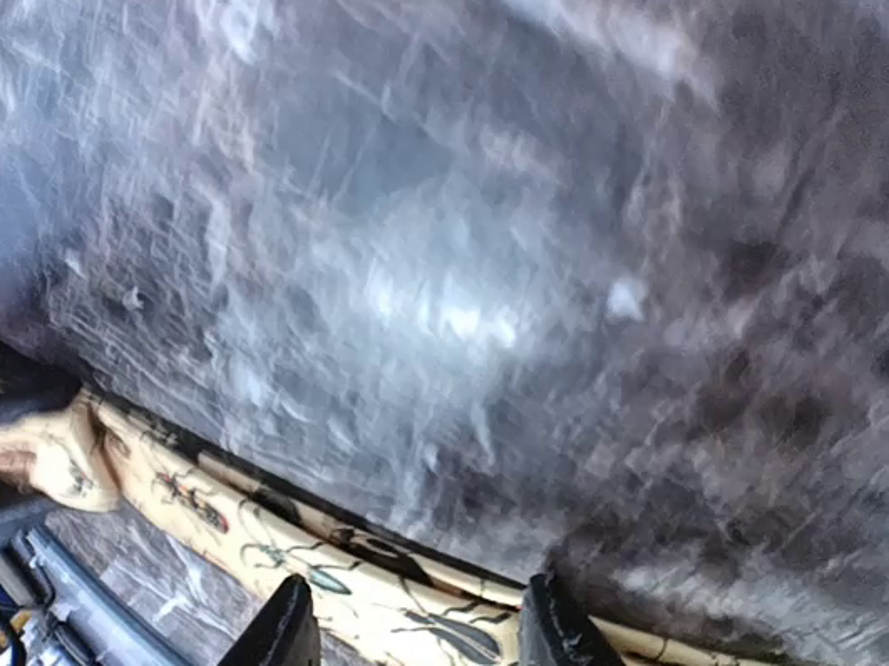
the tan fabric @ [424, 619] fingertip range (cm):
1.3
